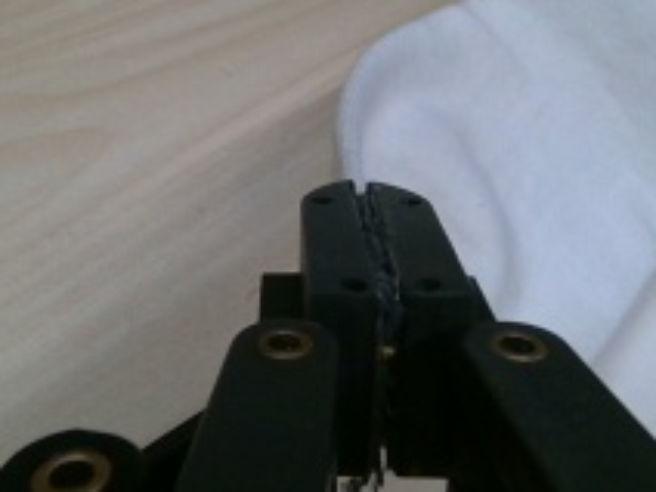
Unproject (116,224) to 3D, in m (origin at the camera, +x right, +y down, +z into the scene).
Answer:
(-0.053, -0.005, 0.167)

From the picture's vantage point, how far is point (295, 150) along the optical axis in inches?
7.39

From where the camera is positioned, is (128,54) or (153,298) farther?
(128,54)

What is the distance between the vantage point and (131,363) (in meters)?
0.153

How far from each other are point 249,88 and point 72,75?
49mm

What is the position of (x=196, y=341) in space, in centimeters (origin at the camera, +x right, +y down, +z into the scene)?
(-3.1, 2.2, 15.8)

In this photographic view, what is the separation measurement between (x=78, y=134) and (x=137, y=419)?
0.077 metres

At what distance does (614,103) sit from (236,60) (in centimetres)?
10.5

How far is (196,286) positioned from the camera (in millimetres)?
164

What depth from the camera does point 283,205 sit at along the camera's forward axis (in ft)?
0.588

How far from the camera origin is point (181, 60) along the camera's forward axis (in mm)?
193

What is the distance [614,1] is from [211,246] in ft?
0.393

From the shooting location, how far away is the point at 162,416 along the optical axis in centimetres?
15.0

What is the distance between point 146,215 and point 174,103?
0.119 ft

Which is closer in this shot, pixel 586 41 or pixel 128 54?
pixel 586 41

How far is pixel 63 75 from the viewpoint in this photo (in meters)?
0.182

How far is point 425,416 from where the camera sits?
0.235 ft

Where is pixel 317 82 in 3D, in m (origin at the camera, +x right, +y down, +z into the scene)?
(-0.003, -0.049, 0.200)

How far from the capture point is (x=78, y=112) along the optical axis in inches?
6.99

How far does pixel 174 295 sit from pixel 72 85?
0.068 m
